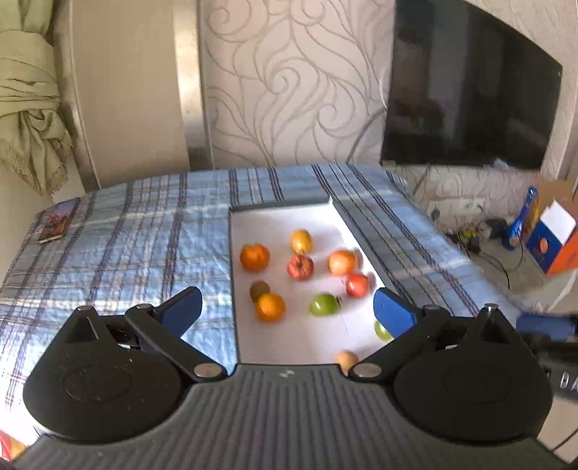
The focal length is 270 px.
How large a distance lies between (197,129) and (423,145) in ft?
1.97

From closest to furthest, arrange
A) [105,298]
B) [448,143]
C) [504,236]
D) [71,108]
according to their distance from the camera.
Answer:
[105,298]
[71,108]
[448,143]
[504,236]

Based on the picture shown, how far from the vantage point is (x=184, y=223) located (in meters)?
0.45

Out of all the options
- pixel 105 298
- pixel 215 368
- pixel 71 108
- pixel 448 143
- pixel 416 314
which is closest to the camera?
pixel 215 368

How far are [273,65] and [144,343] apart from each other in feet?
2.17

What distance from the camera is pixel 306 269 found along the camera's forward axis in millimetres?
317

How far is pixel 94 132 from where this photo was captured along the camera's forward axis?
527mm

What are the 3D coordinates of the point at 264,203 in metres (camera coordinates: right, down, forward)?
(-0.037, -0.036, 0.421)

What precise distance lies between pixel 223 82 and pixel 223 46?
0.312 ft

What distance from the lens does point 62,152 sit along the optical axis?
1.618ft

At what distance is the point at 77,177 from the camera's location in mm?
567

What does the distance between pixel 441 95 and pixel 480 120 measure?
19.8 cm

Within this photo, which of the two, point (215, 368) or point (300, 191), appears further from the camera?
point (300, 191)

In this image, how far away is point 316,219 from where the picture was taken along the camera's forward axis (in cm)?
43.6

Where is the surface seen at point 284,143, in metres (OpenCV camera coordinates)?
(-0.009, -0.224, 0.701)

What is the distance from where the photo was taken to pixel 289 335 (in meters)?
0.27

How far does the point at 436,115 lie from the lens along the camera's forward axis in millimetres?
616

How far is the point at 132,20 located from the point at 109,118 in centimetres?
25.1

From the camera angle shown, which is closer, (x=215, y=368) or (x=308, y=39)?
(x=215, y=368)

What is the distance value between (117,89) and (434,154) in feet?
2.85

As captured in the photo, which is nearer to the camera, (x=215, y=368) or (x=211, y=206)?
(x=215, y=368)

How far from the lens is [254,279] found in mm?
338

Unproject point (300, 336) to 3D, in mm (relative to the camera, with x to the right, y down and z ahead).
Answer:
(13, 116, 269)
